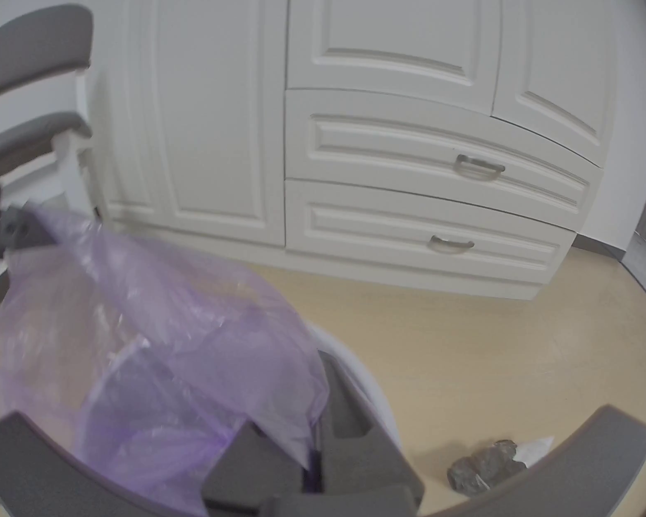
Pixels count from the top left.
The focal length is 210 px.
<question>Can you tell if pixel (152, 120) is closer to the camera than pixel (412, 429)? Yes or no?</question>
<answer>no</answer>
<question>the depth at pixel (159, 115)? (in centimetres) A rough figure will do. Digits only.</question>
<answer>37</answer>
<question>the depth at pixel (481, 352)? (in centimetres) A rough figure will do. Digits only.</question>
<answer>41</answer>
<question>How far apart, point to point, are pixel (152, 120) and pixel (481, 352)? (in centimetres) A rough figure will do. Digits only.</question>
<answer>98</answer>
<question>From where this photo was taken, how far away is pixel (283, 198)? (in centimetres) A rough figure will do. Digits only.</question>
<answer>47</answer>
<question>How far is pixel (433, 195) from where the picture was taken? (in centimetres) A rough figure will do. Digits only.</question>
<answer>41</answer>
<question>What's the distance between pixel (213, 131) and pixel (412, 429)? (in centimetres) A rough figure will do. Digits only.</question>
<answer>70</answer>
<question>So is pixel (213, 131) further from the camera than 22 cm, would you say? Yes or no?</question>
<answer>yes</answer>
